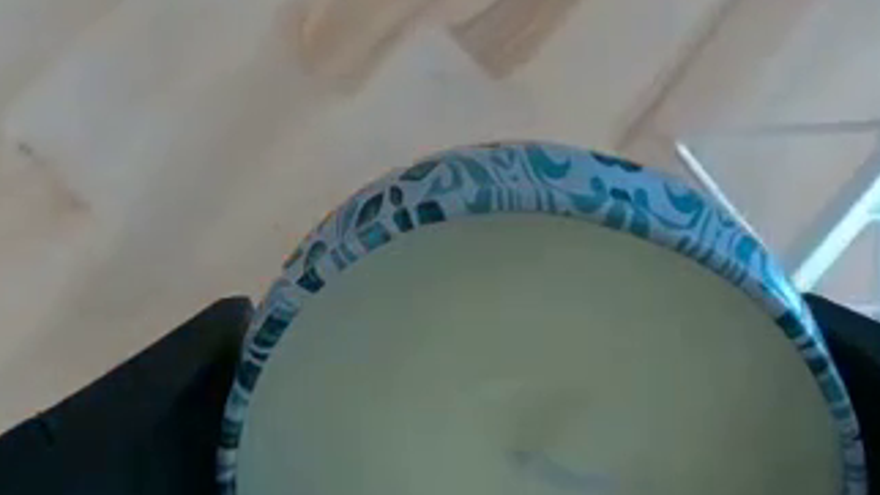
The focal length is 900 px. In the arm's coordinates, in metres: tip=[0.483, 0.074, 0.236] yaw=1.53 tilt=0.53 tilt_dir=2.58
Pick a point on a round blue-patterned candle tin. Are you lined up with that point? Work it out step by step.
Round blue-patterned candle tin: at (537, 433)
Spot straight below the gripper: (536, 350)
Offset right in the picture ≈ -0.010 m
Offset up in the picture ≈ -0.005 m
Picture right, in the arm's axes = (cos(yaw), sin(yaw)) = (cos(1.53), sin(1.53)) = (0.041, 0.999)
Picture up, in the arm's axes = (-sin(yaw), cos(yaw)) = (-0.999, 0.041)
Move = offset right × picture right + offset up × picture up = -0.010 × (0.041, 0.999) + (-0.005) × (-0.999, 0.041) = (0.005, -0.010) m
Goal = tip + move = (0.483, 0.074) + (0.005, -0.010) = (0.488, 0.064) m
Distance to move = √(0.005² + (-0.010)²) = 0.011 m
Lined up (within 0.02 m)? 0.011 < 0.02, so yes
